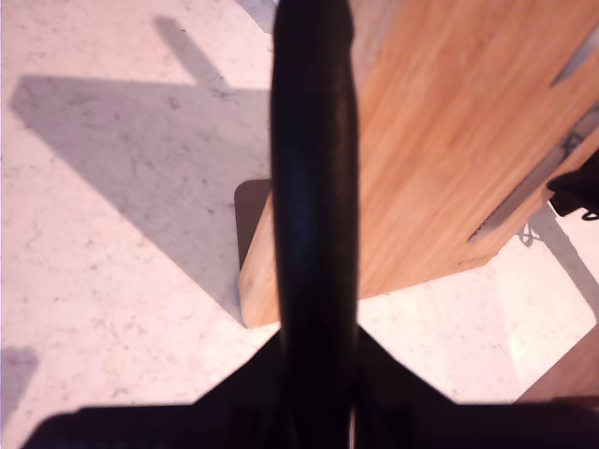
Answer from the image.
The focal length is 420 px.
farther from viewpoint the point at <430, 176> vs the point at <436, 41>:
the point at <430, 176>
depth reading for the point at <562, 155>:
32.4 centimetres
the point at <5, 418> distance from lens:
22.8 centimetres
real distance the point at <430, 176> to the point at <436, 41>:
9.7 centimetres
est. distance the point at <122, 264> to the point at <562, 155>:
33.0 centimetres
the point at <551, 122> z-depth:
27.4 centimetres
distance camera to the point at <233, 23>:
42.8 centimetres
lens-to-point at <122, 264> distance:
28.6 centimetres
